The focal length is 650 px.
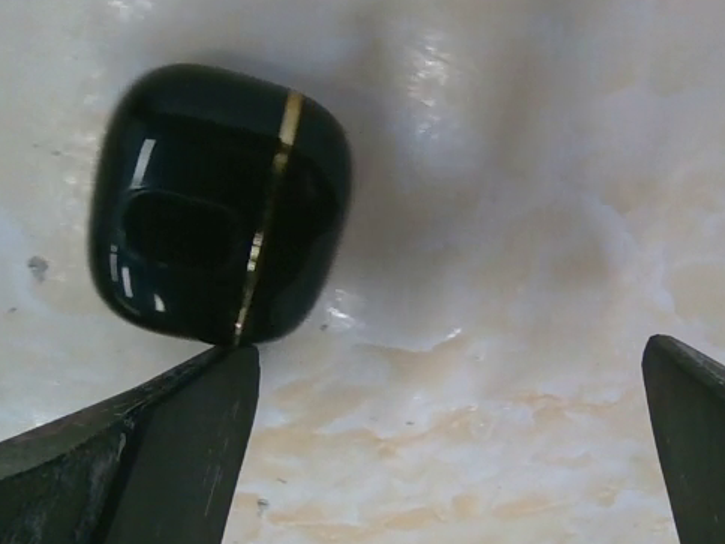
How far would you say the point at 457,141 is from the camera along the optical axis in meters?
0.140

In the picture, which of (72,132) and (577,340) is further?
(577,340)

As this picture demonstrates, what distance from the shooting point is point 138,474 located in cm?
9.9

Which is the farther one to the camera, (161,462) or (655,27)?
(655,27)

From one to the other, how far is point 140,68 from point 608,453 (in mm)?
160

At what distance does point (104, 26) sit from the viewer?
125 mm

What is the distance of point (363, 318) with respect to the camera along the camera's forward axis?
159 mm

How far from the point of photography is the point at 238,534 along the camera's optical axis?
0.615 feet

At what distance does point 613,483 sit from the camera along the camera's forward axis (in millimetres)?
195

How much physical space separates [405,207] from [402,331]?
3.3cm

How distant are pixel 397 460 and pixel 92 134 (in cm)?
11.1

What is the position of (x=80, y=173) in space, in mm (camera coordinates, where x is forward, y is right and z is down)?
(137, -55, -20)

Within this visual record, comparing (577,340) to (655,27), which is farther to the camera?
(577,340)

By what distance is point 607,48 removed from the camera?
13.2cm

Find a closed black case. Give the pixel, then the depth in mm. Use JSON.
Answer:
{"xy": [219, 224], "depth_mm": 120}

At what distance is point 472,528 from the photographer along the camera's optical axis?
0.197 meters

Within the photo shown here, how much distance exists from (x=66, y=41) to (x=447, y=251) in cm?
8.6

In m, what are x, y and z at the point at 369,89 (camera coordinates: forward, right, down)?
(0.133, 0.002, -0.037)
